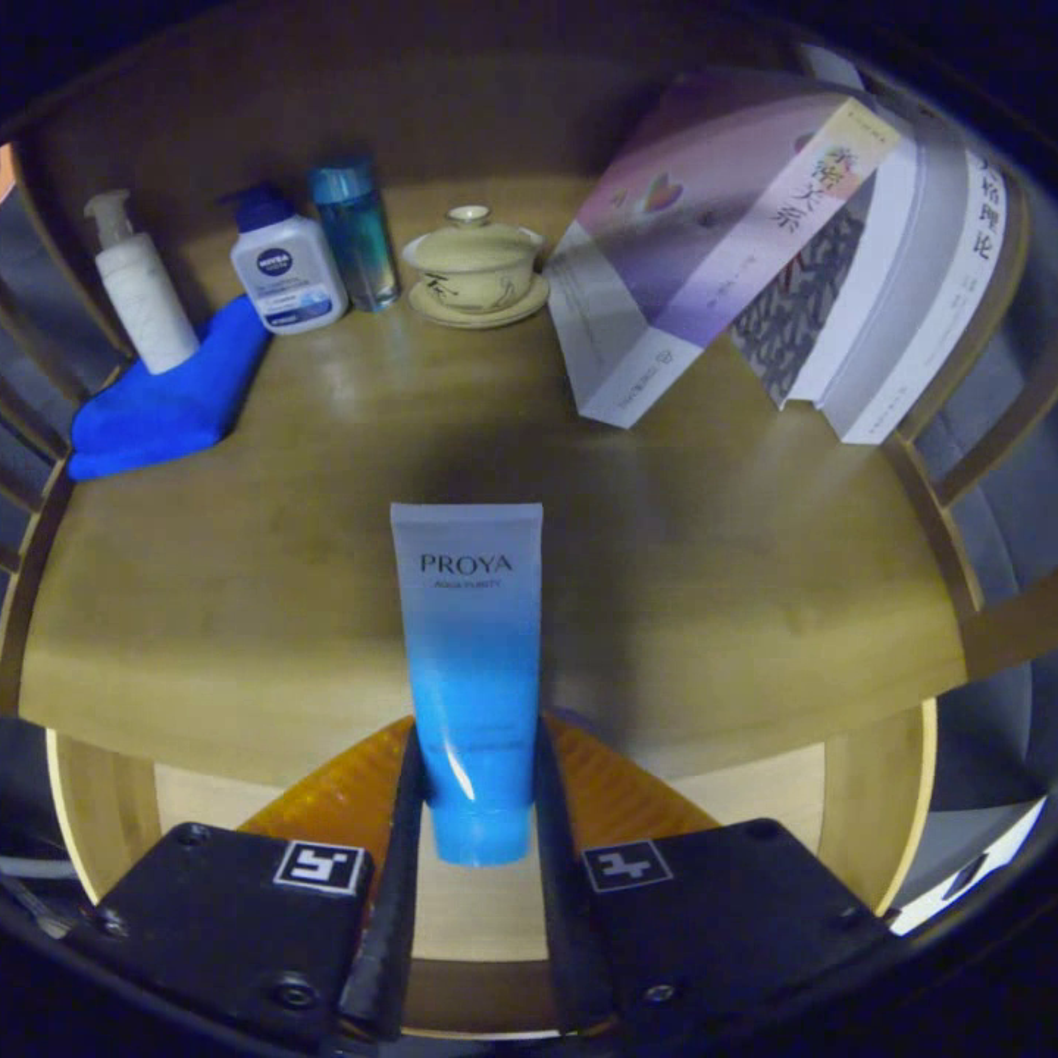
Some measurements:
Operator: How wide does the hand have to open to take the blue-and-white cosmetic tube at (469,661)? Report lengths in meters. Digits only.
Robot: 0.031
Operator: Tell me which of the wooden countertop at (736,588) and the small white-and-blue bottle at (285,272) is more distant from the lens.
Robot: small white-and-blue bottle
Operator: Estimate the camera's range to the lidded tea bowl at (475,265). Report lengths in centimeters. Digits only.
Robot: 21.0
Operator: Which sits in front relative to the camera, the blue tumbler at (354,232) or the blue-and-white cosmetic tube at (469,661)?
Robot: blue-and-white cosmetic tube
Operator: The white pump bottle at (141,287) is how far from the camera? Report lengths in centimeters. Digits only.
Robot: 20.5
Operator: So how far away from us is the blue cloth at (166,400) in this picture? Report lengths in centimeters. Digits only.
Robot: 23.3
